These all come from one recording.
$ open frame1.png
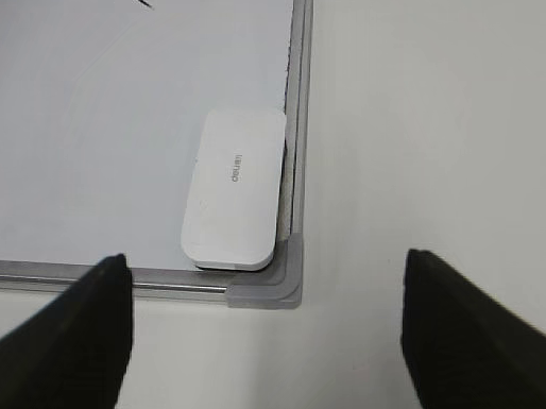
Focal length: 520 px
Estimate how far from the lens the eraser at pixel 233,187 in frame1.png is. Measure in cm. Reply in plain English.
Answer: I'd estimate 36.4 centimeters.
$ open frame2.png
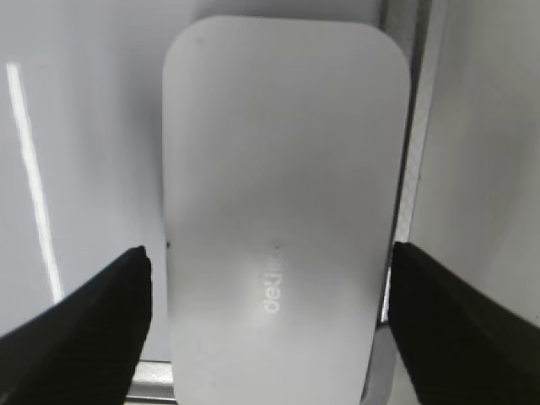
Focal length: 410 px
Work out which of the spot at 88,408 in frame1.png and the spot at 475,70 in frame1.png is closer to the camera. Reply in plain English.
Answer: The spot at 88,408 in frame1.png.
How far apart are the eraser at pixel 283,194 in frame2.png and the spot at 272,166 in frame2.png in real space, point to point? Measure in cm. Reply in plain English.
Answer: 0.8 centimeters
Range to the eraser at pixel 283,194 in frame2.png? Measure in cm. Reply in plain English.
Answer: That's 11.2 centimeters.
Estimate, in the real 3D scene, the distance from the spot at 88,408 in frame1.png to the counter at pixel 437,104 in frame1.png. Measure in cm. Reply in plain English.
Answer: They're about 39.4 centimeters apart.
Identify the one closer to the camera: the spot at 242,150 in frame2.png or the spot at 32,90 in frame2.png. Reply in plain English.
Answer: The spot at 242,150 in frame2.png is closer to the camera.
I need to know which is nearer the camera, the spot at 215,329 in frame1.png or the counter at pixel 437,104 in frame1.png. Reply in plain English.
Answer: The spot at 215,329 in frame1.png is the nearer one.
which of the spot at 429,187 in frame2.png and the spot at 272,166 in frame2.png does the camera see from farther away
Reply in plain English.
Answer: My answer is the spot at 429,187 in frame2.png.
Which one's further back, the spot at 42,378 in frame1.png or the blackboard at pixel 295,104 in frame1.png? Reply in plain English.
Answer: the blackboard at pixel 295,104 in frame1.png
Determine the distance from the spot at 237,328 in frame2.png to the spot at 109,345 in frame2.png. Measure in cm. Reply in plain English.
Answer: Straight line: 4.4 centimeters.
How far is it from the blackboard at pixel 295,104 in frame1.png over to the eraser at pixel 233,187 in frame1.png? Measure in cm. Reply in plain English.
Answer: Around 10.7 centimeters.
